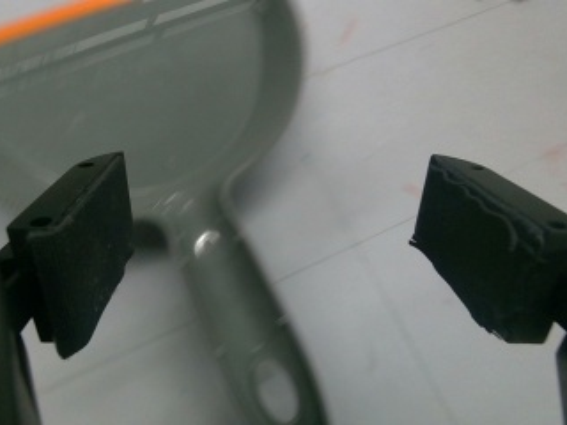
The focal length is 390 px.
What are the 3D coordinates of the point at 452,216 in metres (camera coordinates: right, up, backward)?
(0.039, -0.001, -0.092)

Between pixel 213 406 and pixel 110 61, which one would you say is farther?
pixel 110 61

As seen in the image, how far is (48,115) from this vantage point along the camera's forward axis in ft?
0.577

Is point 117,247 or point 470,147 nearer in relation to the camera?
point 117,247

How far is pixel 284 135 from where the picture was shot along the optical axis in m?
0.187

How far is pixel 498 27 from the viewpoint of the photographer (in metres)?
0.220

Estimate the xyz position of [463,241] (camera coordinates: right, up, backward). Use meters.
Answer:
(0.040, -0.007, -0.089)

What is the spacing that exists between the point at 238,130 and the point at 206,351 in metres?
0.102

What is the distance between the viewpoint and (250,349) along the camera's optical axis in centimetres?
15.2

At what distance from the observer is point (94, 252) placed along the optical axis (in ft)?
0.264

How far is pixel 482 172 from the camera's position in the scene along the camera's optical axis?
0.094m

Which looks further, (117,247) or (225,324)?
(225,324)

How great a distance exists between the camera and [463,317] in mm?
172

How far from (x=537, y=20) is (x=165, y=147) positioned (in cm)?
21.5

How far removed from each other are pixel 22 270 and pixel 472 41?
23.4cm

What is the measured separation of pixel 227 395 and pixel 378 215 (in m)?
0.101

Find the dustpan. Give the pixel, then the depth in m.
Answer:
(144,115), 0.182 m

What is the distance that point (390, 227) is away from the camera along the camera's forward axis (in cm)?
18.0
